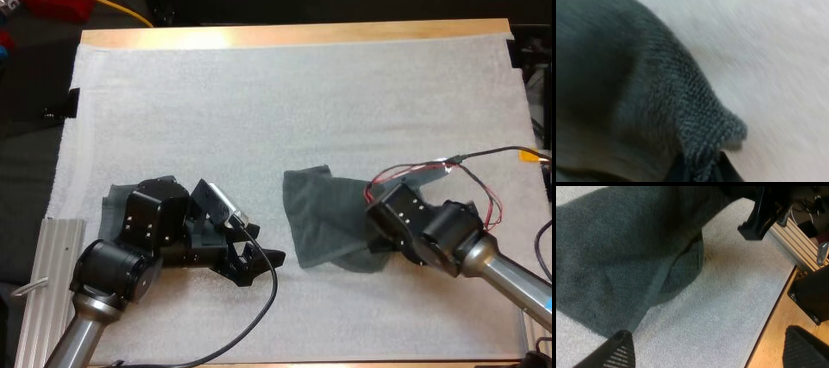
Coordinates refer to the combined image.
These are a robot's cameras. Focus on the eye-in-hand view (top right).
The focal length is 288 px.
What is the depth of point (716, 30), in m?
0.280
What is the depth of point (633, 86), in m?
0.230
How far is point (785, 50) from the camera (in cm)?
30.8
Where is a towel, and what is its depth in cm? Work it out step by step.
Pixel: (620, 83)
Edges: (608, 172), (646, 8)
Size in pixels = √((646 − 608)² + (172 − 8)²) = 168 px
Physical size ≈ 14.4 cm
Depth = focal length × physical size ÷ size in pixels = 288 × 14.4 ÷ 168 = 24.7 cm
